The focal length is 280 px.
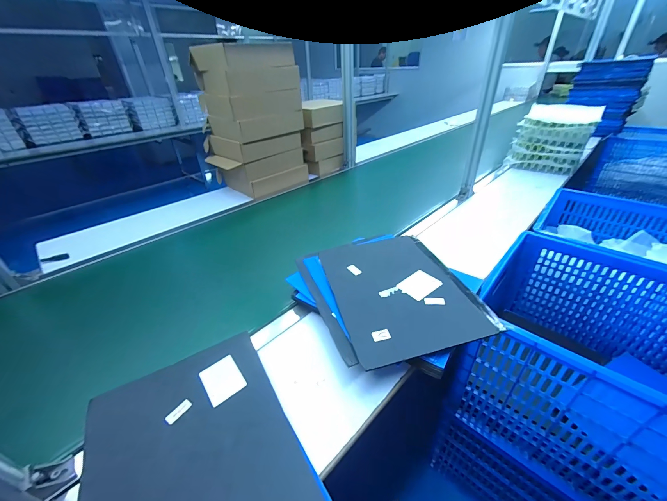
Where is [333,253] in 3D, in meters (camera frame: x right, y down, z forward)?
(0.001, 0.007, 0.747)

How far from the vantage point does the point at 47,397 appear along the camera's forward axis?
852 mm

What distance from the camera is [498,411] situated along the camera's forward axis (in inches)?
29.03

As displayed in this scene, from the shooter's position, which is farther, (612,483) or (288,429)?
(612,483)

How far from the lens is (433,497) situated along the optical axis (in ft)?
3.418

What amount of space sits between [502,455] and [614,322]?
527mm

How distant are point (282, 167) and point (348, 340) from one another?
103.0cm

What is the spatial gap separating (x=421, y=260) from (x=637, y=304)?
2.206 ft

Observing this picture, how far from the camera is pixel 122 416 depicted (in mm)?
453

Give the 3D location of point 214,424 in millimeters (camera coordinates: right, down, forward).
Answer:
(-190, 277, 452)

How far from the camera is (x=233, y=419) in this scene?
0.459m

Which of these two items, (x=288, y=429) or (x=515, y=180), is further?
(x=515, y=180)

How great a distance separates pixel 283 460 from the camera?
16.11 inches

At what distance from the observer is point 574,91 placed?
198.8cm

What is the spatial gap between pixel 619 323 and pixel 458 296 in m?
0.682

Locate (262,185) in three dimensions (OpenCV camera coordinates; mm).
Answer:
(-324, -295, 1298)

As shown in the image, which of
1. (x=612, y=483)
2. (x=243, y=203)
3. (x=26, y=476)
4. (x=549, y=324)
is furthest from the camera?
(x=243, y=203)

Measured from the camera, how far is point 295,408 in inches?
18.69

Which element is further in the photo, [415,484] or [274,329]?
[415,484]

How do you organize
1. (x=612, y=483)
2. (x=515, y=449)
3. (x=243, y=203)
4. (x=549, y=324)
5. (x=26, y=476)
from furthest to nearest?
(x=243, y=203)
(x=549, y=324)
(x=515, y=449)
(x=612, y=483)
(x=26, y=476)

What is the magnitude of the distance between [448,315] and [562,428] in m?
0.410

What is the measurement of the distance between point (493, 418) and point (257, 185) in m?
1.187

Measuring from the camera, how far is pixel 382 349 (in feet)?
1.623
